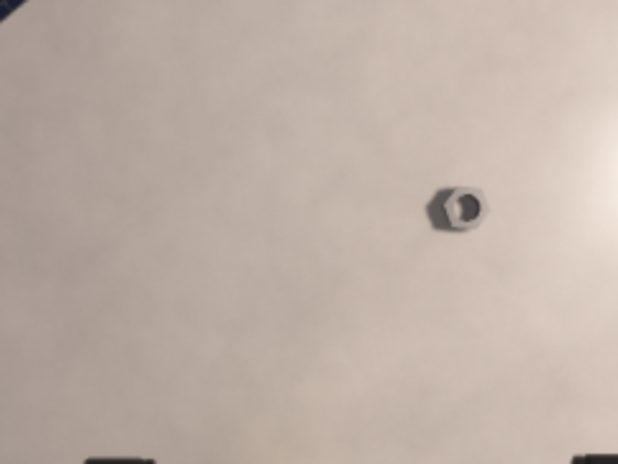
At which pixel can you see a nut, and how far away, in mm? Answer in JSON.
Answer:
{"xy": [478, 200], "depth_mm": 393}

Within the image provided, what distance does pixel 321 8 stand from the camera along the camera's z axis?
41.2 cm

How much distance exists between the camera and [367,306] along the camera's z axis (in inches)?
16.11

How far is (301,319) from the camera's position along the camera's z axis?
412 mm

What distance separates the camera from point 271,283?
0.413m

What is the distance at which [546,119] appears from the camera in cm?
40.2
